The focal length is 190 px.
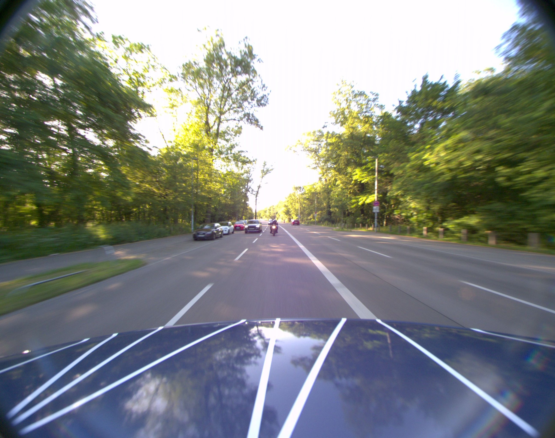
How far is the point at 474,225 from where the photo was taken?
42.5 feet

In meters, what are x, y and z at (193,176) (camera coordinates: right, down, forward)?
(-9.59, -4.97, 21.82)

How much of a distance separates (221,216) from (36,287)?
115ft

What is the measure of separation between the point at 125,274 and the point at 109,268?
0.98 m

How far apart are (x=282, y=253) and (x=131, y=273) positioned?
5.87 meters

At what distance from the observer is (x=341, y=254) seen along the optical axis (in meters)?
8.69

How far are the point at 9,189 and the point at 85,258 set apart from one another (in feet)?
11.5

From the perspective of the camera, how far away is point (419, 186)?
12.8 m

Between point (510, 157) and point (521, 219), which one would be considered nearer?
point (521, 219)

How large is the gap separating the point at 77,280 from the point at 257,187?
74292 millimetres

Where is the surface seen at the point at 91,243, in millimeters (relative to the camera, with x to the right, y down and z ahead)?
(-9913, 1201, 10315)

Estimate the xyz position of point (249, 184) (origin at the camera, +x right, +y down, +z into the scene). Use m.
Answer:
(-10.64, -13.59, 71.45)

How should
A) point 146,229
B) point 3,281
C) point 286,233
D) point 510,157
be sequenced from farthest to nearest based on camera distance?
point 286,233
point 146,229
point 510,157
point 3,281

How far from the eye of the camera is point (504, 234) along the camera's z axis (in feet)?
33.4

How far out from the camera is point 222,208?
39.4 meters

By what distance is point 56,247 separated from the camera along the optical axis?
28.9 feet

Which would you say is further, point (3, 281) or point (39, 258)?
point (39, 258)

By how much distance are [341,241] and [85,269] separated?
1295 centimetres

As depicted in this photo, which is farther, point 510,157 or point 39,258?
point 510,157

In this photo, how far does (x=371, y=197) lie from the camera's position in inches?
983

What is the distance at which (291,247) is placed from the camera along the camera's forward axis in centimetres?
1106

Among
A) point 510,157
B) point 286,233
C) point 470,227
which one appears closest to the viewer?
point 510,157

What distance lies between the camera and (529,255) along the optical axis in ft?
28.2
